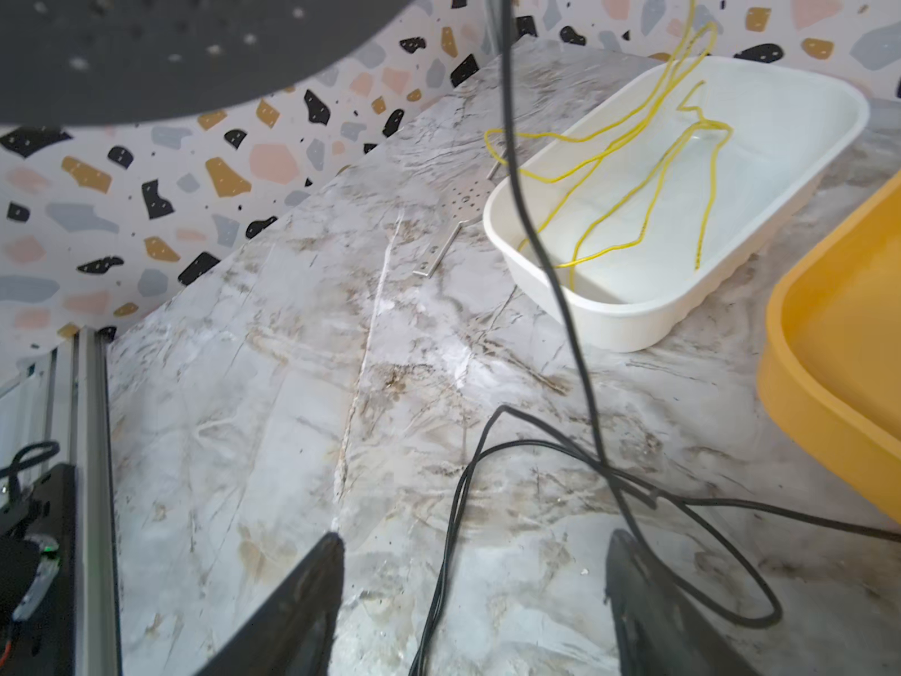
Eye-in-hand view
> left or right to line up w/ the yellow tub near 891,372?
Easy: right.
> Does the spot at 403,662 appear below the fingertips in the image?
Yes.
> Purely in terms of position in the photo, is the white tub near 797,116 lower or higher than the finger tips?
In the photo, the white tub near 797,116 appears higher than the finger tips.
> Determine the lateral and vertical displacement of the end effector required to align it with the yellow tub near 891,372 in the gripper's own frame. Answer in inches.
It's 9.2 inches to the right and 1.0 inches down in the gripper's frame.
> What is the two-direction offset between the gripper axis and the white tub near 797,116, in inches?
The in-plane displacement from the gripper axis to the white tub near 797,116 amounts to 9.5 inches to the right and 3.8 inches up.
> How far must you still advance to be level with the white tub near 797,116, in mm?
About 254 millimetres along the axis.
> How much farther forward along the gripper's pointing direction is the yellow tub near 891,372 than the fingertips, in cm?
About 11.6 centimetres along the axis.
